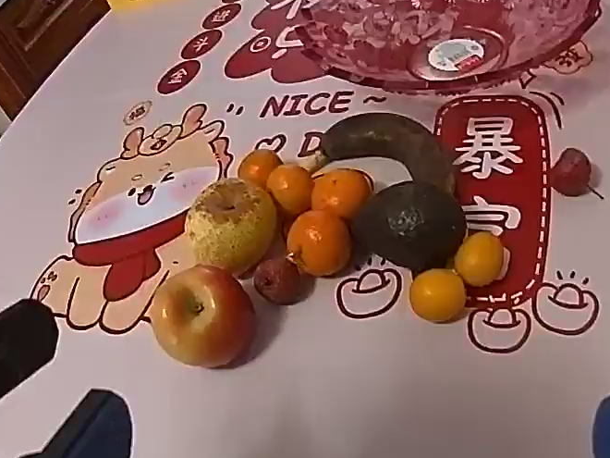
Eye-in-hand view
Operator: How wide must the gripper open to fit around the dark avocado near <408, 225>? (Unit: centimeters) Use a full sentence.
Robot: In reality, the dark avocado near <408, 225> is 6.9 cm wide.
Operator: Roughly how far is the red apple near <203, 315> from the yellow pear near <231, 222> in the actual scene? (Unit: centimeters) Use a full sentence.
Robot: The yellow pear near <231, 222> lies at a distance from the red apple near <203, 315> of about 7.0 cm.
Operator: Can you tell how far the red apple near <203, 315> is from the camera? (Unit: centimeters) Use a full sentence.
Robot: The camera is separated from the red apple near <203, 315> by 34.4 cm.
